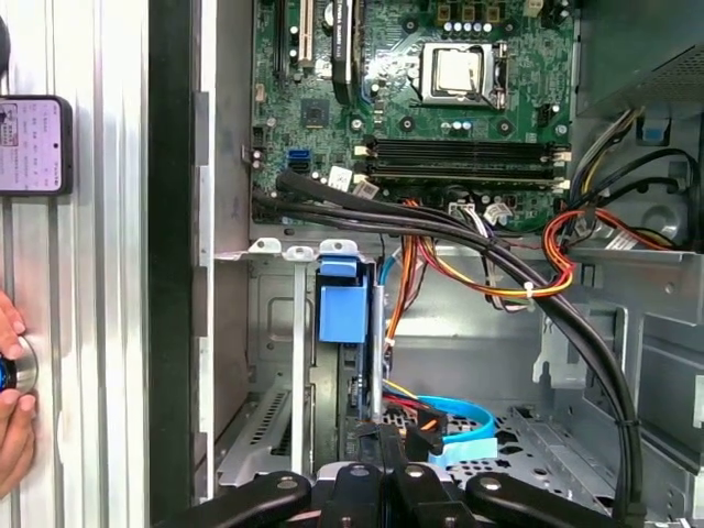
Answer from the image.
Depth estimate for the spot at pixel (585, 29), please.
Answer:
13.2 in
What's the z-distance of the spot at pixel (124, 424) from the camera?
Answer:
14.9 in
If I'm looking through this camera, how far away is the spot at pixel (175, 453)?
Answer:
7.7 in
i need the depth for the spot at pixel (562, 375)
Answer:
12.1 in
